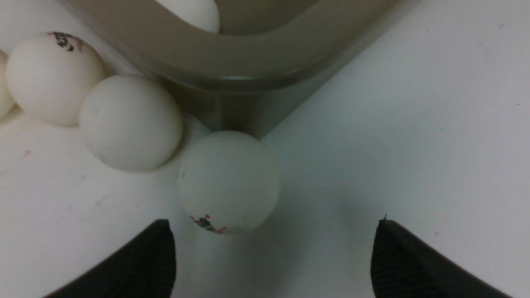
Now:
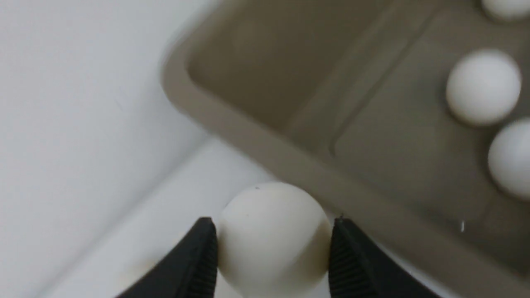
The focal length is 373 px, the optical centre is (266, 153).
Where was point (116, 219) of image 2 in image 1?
out of view
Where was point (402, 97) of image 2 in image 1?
out of view
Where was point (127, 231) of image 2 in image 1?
out of view
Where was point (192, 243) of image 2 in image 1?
on the gripper
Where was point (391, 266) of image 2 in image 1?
on the gripper
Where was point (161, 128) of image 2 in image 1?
out of view
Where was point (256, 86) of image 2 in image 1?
out of view
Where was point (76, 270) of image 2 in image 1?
out of view
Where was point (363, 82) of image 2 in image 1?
out of view
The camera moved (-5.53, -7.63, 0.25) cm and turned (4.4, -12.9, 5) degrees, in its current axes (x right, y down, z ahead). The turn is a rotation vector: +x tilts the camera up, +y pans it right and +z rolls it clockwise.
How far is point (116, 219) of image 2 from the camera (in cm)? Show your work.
In image 1: out of view, so can't triangulate
Depth ≈ 24.6 cm
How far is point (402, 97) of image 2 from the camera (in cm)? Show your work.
In image 1: out of view, so can't triangulate
Depth ≈ 25.2 cm
